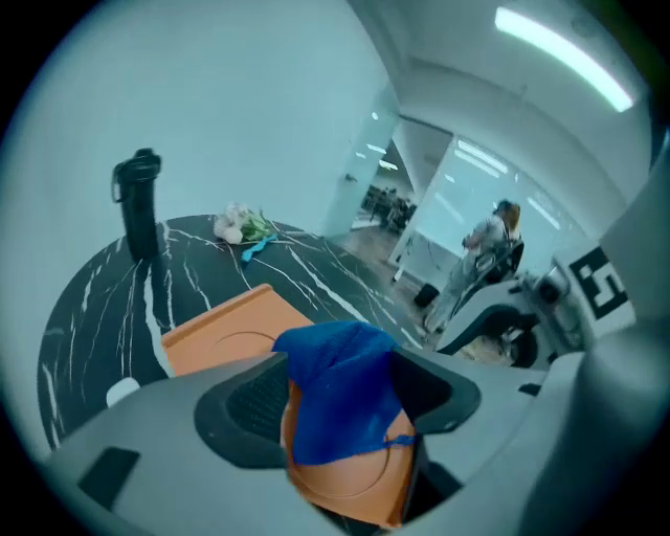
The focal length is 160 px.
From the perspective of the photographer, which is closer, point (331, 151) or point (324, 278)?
point (324, 278)

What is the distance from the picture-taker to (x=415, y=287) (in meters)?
2.169

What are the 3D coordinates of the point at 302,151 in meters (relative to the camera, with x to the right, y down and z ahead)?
(-0.292, -1.003, 1.124)

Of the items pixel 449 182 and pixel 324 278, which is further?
pixel 449 182

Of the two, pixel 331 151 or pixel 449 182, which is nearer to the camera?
pixel 331 151

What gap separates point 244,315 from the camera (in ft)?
0.516

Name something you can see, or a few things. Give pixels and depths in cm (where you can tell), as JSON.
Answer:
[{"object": "black bottle", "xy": [139, 204]}, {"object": "box", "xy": [221, 330], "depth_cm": 13.4}, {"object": "cloth", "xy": [340, 393]}]

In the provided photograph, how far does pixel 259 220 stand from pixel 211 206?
29.99 inches

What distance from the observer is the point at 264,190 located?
1.086m

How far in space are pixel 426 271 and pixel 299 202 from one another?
6.096ft

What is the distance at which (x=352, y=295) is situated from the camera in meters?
0.372

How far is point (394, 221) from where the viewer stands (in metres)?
3.909

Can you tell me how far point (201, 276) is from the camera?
0.250m

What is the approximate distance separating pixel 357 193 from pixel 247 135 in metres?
1.753

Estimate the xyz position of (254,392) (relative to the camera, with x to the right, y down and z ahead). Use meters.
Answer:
(-0.043, 0.064, 0.066)

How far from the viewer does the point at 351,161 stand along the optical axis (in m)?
1.684

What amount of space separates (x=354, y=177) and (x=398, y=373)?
2.258 metres

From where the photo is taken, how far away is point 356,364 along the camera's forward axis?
105mm
